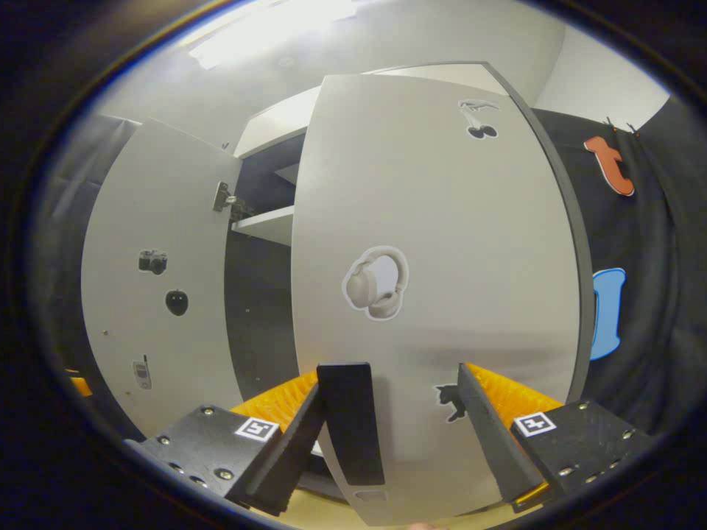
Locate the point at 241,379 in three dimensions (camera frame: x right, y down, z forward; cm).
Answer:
(-22.0, 23.4, 35.6)

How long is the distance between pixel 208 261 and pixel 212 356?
0.582ft

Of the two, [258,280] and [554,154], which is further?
[258,280]

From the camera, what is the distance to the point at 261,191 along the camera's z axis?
454 millimetres

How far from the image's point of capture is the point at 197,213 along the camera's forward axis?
0.32m

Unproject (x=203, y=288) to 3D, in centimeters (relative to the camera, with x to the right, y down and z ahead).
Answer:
(-25.1, 4.0, 33.3)

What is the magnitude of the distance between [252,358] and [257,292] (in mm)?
145

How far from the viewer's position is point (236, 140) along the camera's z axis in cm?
41.4

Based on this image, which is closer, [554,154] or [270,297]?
[554,154]

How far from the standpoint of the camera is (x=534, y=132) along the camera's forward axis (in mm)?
171

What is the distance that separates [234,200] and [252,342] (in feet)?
0.98

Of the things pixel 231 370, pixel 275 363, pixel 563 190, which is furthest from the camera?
pixel 275 363

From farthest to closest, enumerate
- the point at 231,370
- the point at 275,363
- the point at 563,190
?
the point at 275,363, the point at 231,370, the point at 563,190

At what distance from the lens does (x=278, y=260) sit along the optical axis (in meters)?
0.50

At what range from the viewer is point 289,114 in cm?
35.0

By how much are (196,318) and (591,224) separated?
921 mm

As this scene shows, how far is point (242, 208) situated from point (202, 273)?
0.535 feet

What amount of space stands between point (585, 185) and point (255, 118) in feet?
2.92

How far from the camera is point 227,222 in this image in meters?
0.39

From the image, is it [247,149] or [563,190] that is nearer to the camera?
[563,190]

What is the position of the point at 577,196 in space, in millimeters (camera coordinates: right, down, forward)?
(602, -227, 402)

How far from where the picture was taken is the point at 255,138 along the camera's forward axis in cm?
37.9

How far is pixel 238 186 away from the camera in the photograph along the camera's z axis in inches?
15.82
